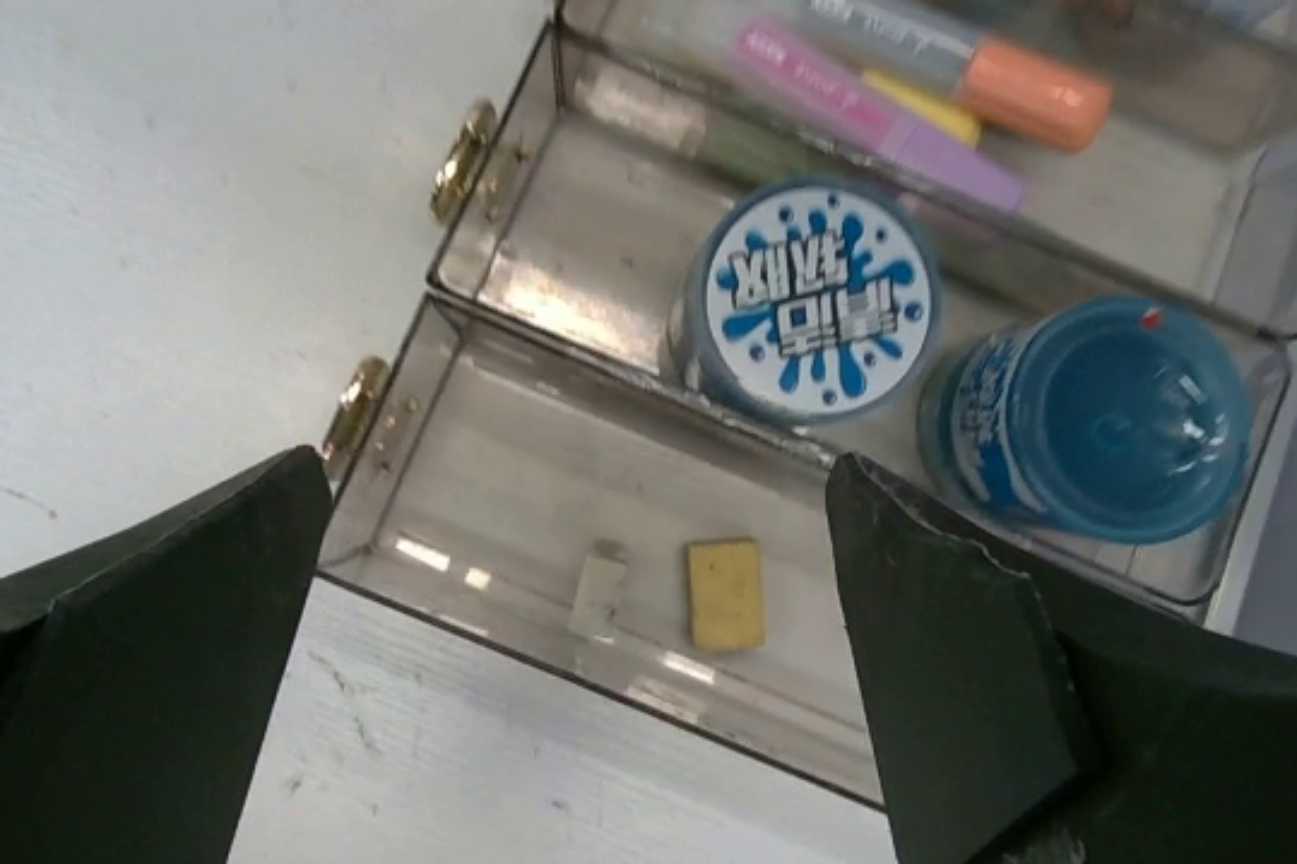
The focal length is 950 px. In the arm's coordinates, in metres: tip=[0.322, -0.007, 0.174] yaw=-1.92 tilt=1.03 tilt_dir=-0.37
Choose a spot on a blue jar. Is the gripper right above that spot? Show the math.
Blue jar: at (1098, 422)
Spot straight below the gripper: (573, 491)
Offset right in the image ≈ 0.136 m
Offset up in the image ≈ 0.019 m
Image right, in the arm's axes = (cos(yaw), sin(yaw)) = (cos(-1.92), sin(-1.92)) = (-0.342, -0.940)
Image up, in the arm's axes = (-sin(yaw), cos(yaw)) = (0.940, -0.342)
Move = offset right * image right + offset up * image up = 0.136 * (-0.342, -0.940) + 0.019 * (0.940, -0.342) = (-0.029, -0.134) m
Goal = tip + move = (0.322, -0.007) + (-0.029, -0.134) = (0.293, -0.141) m
Length of the move = sqrt((-0.029)^2 + (-0.134)^2) = 0.137 m
Lined up (within 0.02 m)? 0.137 >= 0.02, so no
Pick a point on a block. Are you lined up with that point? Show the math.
Block: at (723, 566)
Spot straight below the gripper: (573, 491)
Offset right in the image ≈ 0.046 m
Offset up in the image ≈ -0.022 m
Image right, in the arm's axes = (cos(yaw), sin(yaw)) = (cos(-1.92), sin(-1.92)) = (-0.342, -0.940)
Image up, in the arm's axes = (-sin(yaw), cos(yaw)) = (0.940, -0.342)
Move = offset right * image right + offset up * image up = 0.046 * (-0.342, -0.940) + (-0.022) * (0.940, -0.342) = (-0.036, -0.036) m
Goal = tip + move = (0.322, -0.007) + (-0.036, -0.036) = (0.286, -0.043) m
Length of the move = sqrt((-0.036)^2 + (-0.036)^2) = 0.051 m
Lined up (within 0.02 m)? 0.051 >= 0.02, so no
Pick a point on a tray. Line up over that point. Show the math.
Tray: at (1221, 176)
Spot straight below the gripper: (573, 491)
Offset right in the image ≈ 0.221 m
Offset up in the image ≈ 0.110 m
Image right, in the arm's axes = (cos(yaw), sin(yaw)) = (cos(-1.92), sin(-1.92)) = (-0.342, -0.940)
Image up, in the arm's axes = (-sin(yaw), cos(yaw)) = (0.940, -0.342)
Move = offset right * image right + offset up * image up = 0.221 * (-0.342, -0.940) + 0.110 * (0.940, -0.342) = (0.028, -0.245) m
Goal = tip + move = (0.322, -0.007) + (0.028, -0.245) = (0.350, -0.252) m
Length of the move = sqrt(0.028^2 + (-0.245)^2) = 0.247 m
Lined up before the move (within 0.02 m)? 0.247 >= 0.02, so no
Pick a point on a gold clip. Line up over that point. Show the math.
Gold clip: at (451, 186)
Spot straight below the gripper: (573, 491)
Offset right in the image ≈ -0.036 m
Offset up in the image ≈ 0.085 m
Image right, in the arm's axes = (cos(yaw), sin(yaw)) = (cos(-1.92), sin(-1.92)) = (-0.342, -0.940)
Image up, in the arm's axes = (-sin(yaw), cos(yaw)) = (0.940, -0.342)
Move = offset right * image right + offset up * image up = -0.036 * (-0.342, -0.940) + 0.085 * (0.940, -0.342) = (0.092, 0.005) m
Goal = tip + move = (0.322, -0.007) + (0.092, 0.005) = (0.414, -0.002) m
Length of the move = sqrt(0.092^2 + 0.005^2) = 0.092 m
Lined up before the move (within 0.02 m)? 0.092 >= 0.02, so no
